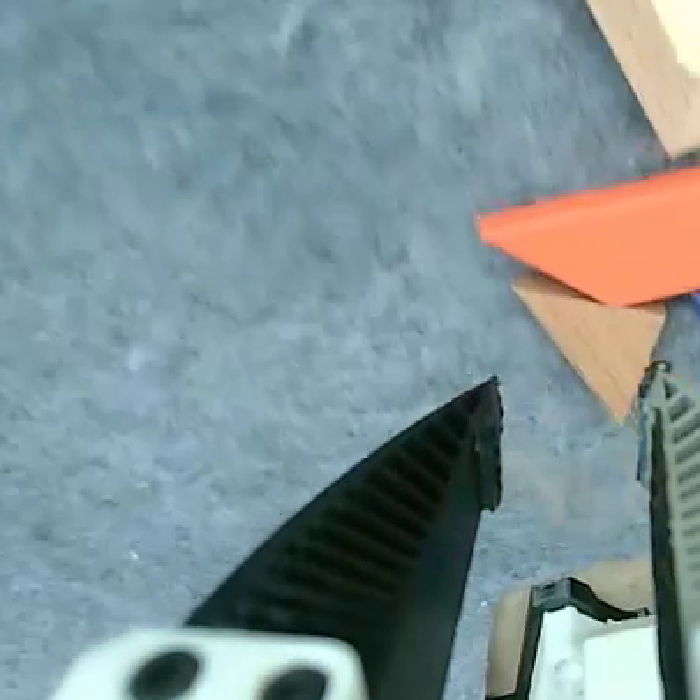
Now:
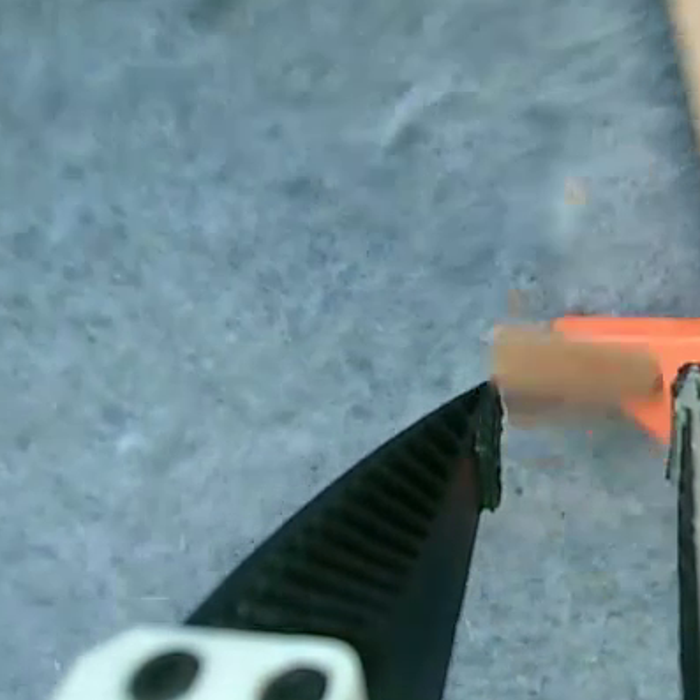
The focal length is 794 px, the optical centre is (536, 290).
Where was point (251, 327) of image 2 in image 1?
[215, 237]
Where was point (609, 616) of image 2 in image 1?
[601, 439]
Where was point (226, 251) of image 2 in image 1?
[174, 173]
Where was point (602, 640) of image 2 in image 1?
[600, 461]
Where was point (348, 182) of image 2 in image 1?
[261, 87]
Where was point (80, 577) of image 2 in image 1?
[136, 479]
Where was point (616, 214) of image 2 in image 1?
[519, 70]
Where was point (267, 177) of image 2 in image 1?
[187, 97]
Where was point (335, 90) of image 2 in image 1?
[224, 1]
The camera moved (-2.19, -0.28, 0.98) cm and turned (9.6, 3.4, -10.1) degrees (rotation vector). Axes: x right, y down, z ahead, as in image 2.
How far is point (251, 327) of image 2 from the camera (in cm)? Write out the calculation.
Same point in image 1: (215, 237)
Lens distortion: small
With the camera's turn undone = (215, 237) rotated by (-9.6, -3.4, 10.1) degrees = (163, 309)
Parallax in x = 163 - 251 = -88 px
Pixels from centre = 163 - 536 = -373 px
Depth = (focal length * move right - pixels from centre * move ahead) / parallax = (794 * (-2.19) - (-373) * 0.98) / (-88) = (-1738.86 - (-365.54)) / (-88) = -1373.32 / (-88) = 15.6 cm
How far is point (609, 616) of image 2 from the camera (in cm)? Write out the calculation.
Same point in image 1: (601, 439)
Lens distortion: small
With the camera's turn undone = (601, 439) rotated by (-9.6, -3.4, 10.1) degrees = (515, 587)
Parallax in x = 515 - 609 = -94 px
Pixels from centre = 515 - 536 = -21 px
Depth = (focal length * move right - pixels from centre * move ahead) / parallax = (794 * (-2.19) - (-21) * 0.98) / (-94) = (-1738.86 - (-20.58)) / (-94) = -1718.28 / (-94) = 18.3 cm
